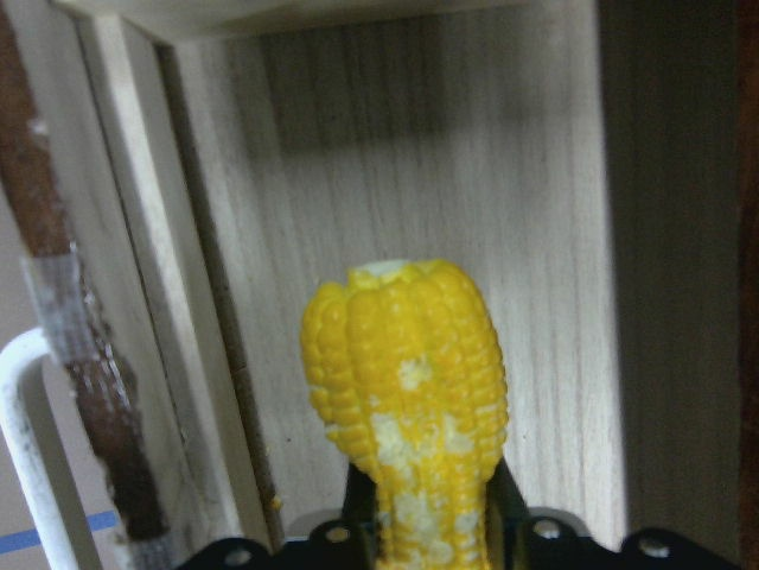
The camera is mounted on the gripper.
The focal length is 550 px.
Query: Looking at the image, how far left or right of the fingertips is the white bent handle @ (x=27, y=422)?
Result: 10.4 cm left
